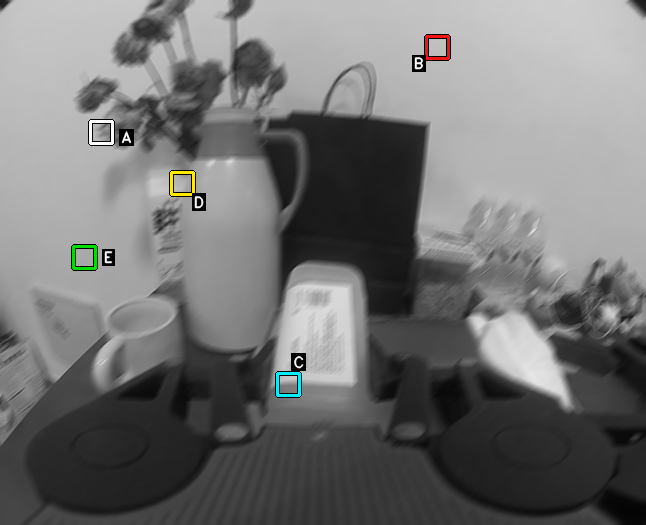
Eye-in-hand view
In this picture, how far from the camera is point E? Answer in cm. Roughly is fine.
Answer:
Its depth is about 67 cm.
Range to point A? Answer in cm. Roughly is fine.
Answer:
32 cm.
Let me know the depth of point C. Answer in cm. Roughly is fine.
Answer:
Looks like 10 cm.
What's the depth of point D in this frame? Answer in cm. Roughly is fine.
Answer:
The depth is 44 cm.
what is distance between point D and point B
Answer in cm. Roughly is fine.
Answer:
roughly 54 cm
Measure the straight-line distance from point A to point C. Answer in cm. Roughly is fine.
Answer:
Somewhere around 44 cm.
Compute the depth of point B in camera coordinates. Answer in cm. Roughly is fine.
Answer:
Depth: 44 cm.
